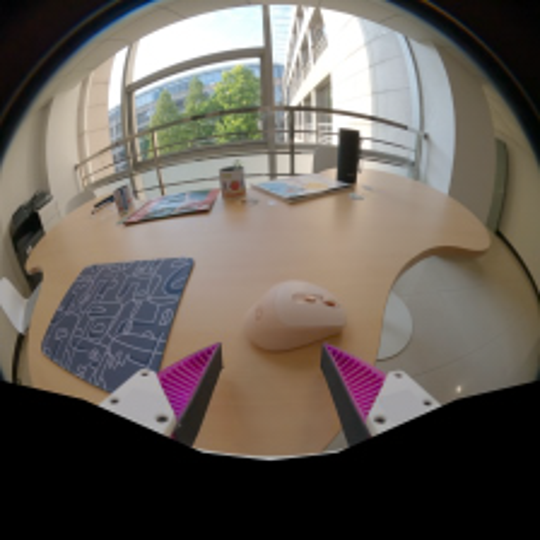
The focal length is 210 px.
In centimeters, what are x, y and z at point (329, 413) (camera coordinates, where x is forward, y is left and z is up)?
(15.2, -5.3, -13.0)

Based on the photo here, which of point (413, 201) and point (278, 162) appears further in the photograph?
point (278, 162)

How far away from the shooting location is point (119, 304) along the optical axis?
25.8cm

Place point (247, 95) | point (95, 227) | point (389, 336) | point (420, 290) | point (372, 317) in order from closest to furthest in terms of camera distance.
point (372, 317)
point (95, 227)
point (389, 336)
point (420, 290)
point (247, 95)

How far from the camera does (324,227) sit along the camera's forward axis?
16.38 inches

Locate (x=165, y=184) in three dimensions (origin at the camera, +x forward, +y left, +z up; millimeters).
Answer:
(1877, 1098, 886)

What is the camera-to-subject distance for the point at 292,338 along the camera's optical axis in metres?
0.20

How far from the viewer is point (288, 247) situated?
1.190 feet

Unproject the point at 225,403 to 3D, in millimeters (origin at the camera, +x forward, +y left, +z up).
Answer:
(163, 42, -125)

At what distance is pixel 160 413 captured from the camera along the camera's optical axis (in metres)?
0.06

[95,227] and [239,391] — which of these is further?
[95,227]

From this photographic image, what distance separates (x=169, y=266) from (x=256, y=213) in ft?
0.79

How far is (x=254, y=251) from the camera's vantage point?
35.5 cm

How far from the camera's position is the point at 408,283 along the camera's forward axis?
4.452 feet

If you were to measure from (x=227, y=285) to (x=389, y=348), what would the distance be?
1068mm

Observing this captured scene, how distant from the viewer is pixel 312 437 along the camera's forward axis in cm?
13.4

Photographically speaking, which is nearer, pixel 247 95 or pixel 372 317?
pixel 372 317

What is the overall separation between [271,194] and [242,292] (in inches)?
15.33

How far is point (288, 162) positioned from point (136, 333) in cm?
191.1

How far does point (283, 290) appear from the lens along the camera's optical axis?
0.21m

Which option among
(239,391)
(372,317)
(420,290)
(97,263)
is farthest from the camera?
(420,290)

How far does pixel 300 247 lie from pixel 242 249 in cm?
10.0

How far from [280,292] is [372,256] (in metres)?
0.21
